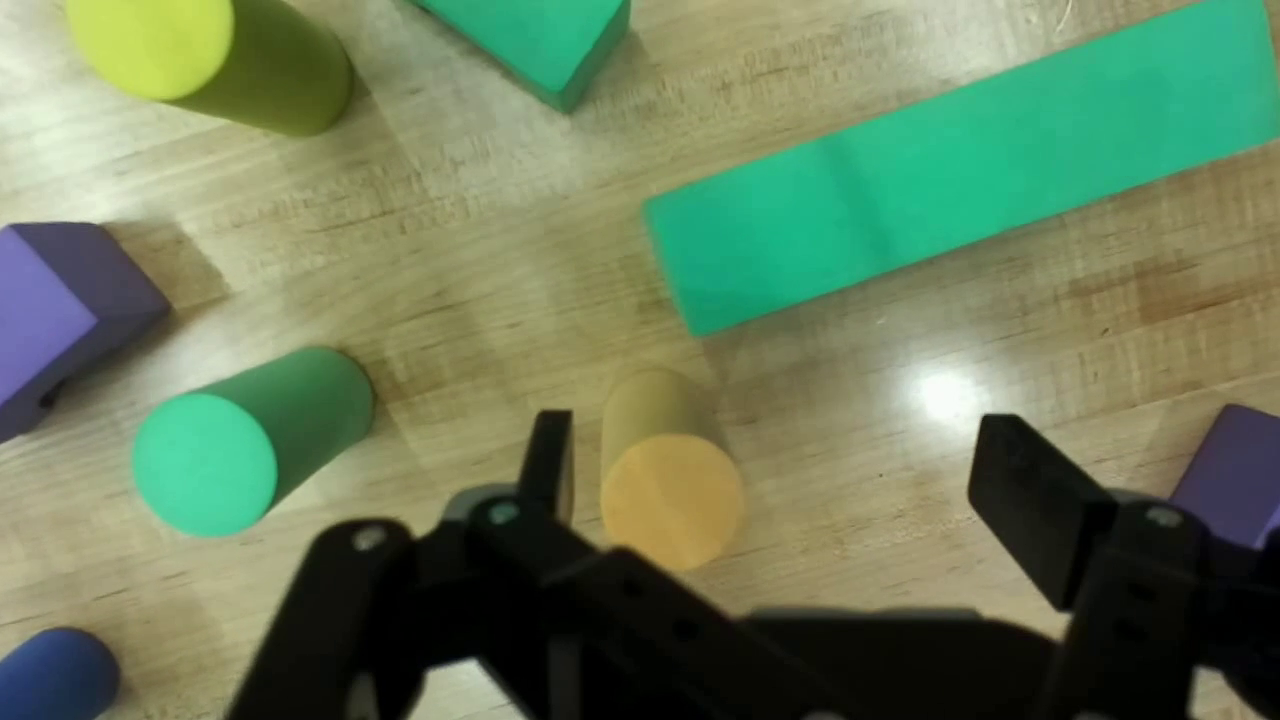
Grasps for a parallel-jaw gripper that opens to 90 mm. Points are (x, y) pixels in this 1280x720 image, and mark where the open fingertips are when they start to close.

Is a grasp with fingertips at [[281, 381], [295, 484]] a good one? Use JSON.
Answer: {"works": false, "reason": "too_narrow"}

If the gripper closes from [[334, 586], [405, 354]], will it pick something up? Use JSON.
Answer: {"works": false, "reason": "slips"}

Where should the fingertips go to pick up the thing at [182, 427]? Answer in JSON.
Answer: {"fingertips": [[207, 344], [319, 521]]}

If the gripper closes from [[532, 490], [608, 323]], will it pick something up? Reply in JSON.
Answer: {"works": false, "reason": "slips"}

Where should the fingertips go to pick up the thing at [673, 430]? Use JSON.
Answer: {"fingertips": [[627, 535], [712, 375]]}

